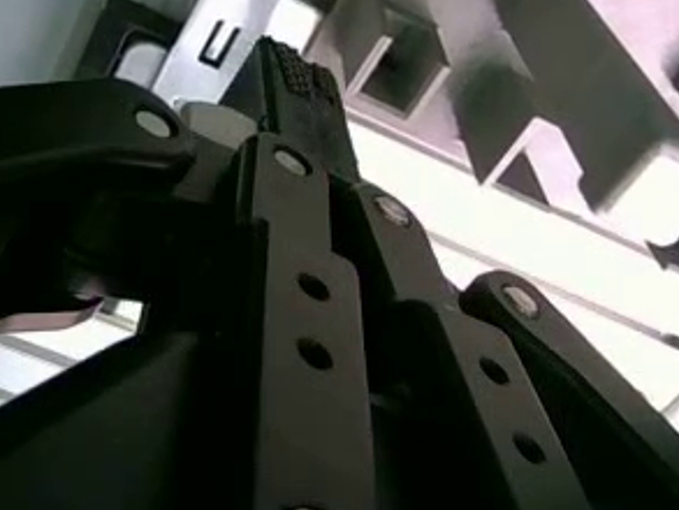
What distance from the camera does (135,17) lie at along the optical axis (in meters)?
0.197

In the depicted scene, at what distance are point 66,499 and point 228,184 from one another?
0.060 meters

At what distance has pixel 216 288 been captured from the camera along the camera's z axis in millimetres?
105

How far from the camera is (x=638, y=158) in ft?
0.843

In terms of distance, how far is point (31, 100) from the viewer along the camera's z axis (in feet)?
0.343

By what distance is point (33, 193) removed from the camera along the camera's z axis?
99 millimetres

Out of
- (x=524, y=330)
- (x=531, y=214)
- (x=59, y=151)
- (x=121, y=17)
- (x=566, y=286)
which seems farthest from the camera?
(x=566, y=286)

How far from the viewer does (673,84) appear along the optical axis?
40.1 centimetres

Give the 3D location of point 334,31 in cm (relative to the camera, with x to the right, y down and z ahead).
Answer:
(-0.2, -9.3, 37.6)

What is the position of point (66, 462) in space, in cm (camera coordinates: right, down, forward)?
(-2.1, 1.6, 7.1)

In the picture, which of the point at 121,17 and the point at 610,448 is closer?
the point at 610,448

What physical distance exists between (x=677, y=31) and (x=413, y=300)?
0.321 m

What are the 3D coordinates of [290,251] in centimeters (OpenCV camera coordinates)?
(-0.5, 0.0, 10.1)

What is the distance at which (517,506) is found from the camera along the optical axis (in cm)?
8.1

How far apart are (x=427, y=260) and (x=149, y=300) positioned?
37 millimetres

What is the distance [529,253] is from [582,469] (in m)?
0.360

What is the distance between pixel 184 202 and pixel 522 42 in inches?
10.76

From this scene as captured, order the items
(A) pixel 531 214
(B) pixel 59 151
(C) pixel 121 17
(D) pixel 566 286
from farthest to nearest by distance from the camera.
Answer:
(D) pixel 566 286, (A) pixel 531 214, (C) pixel 121 17, (B) pixel 59 151

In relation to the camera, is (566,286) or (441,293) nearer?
(441,293)

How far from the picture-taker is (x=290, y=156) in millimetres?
126

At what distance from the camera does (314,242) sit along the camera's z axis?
4.19 inches

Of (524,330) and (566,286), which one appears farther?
(566,286)
